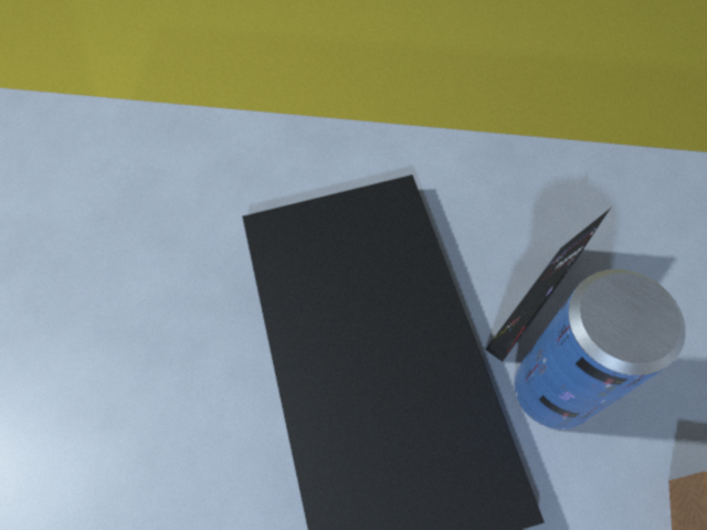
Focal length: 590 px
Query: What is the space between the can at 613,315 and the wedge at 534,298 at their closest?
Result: 1.0 centimetres
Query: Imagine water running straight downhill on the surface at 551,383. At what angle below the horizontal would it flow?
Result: 90 deg
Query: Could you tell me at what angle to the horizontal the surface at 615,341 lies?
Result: 0 deg
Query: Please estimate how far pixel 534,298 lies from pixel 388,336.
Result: 9.7 centimetres
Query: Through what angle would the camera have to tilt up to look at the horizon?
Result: 63 deg
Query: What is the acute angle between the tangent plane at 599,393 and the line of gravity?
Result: 0 deg
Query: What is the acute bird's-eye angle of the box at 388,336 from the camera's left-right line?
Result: 75 deg
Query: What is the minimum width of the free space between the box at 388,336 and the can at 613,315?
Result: 1.6 centimetres
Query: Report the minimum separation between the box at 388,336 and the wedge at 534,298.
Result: 0.9 centimetres
